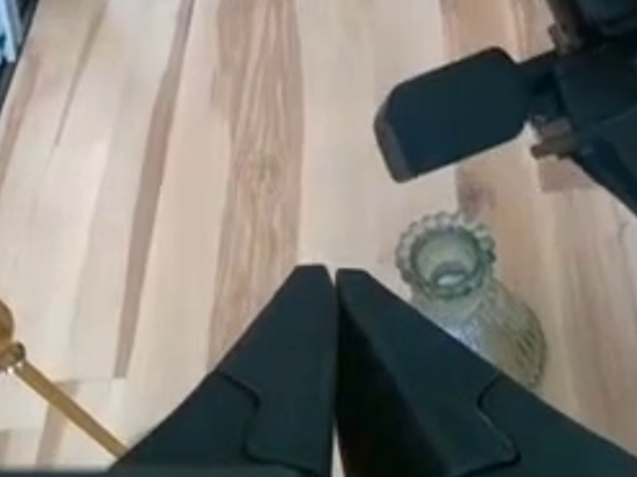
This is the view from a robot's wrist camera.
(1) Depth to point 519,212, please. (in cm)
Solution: about 44.2 centimetres
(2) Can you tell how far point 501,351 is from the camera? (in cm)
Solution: about 37.6 centimetres
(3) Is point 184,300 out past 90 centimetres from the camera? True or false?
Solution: false
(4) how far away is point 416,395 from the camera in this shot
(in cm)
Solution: about 7.1 centimetres
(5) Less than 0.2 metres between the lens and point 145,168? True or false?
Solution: false
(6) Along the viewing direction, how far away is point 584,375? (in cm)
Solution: about 39.0 centimetres
